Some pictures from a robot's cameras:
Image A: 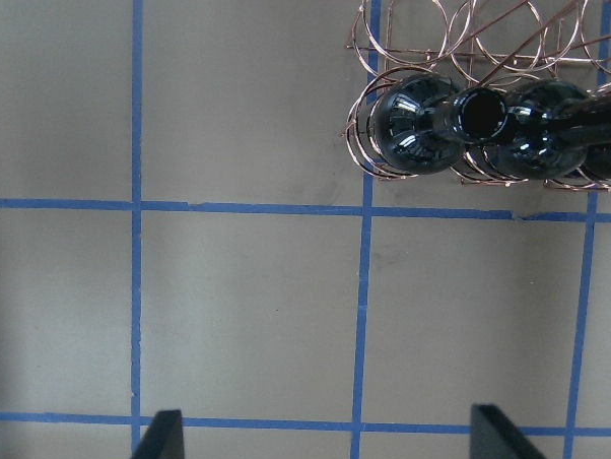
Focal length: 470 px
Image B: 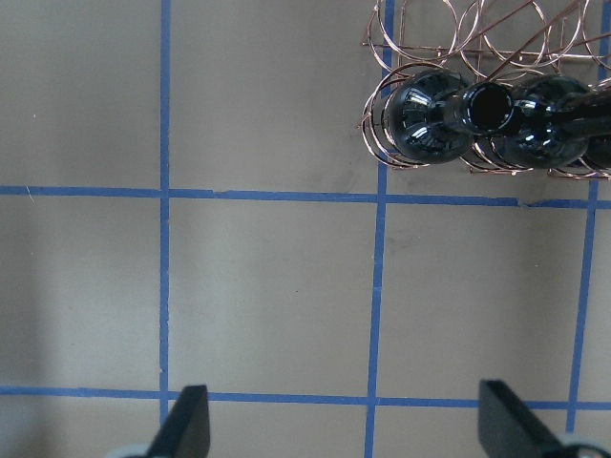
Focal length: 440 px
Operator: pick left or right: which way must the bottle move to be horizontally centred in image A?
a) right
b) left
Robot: b
